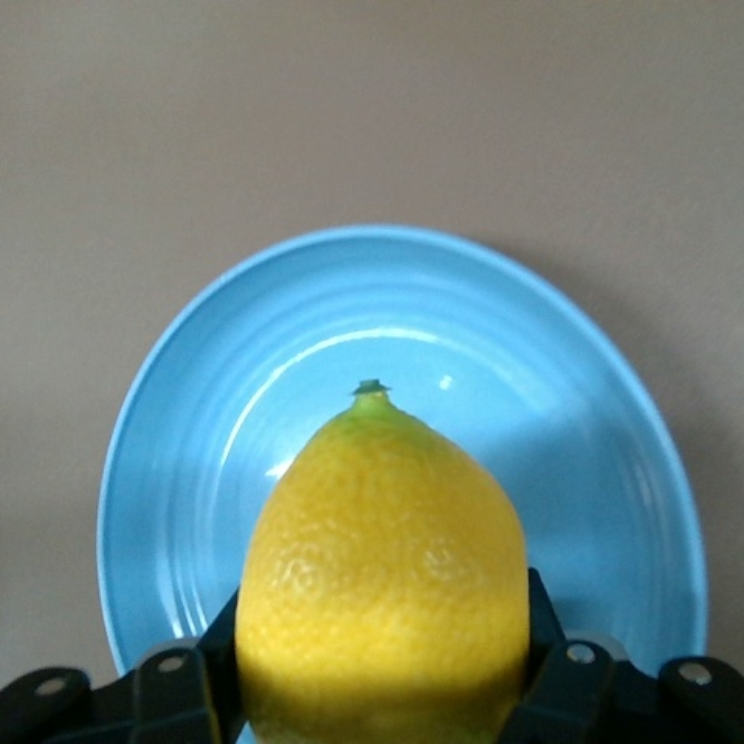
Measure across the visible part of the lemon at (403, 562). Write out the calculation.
Actual size ≈ 5.6 cm
Edges: (245, 562), (526, 562)
Size in pixels = 526 - 245 = 281 px
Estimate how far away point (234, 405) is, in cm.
20.7
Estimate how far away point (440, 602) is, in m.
0.11
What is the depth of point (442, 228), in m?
0.20
